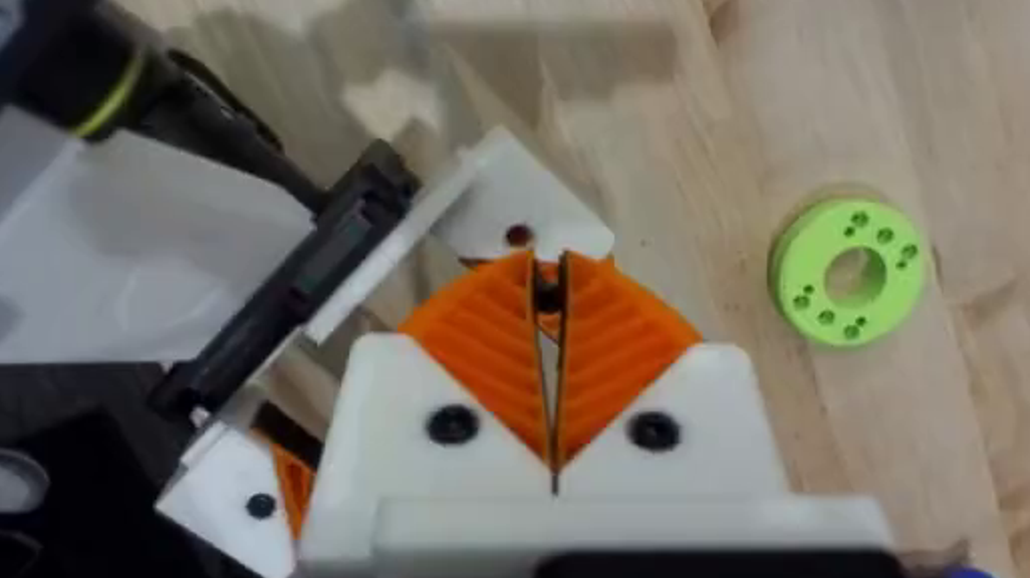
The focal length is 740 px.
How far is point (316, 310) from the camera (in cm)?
21.9
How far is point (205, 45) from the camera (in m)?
0.383
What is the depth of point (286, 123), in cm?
39.6
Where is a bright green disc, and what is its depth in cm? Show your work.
Pixel: (854, 231)
Edges: (796, 325), (905, 215)
Size in pixels = √((905 - 796)² + (325 - 215)²) = 155 px
Actual size ≈ 8.7 cm
Depth = focal length × actual size / size in pixels = 740 × 8.7 / 155 = 41.5 cm
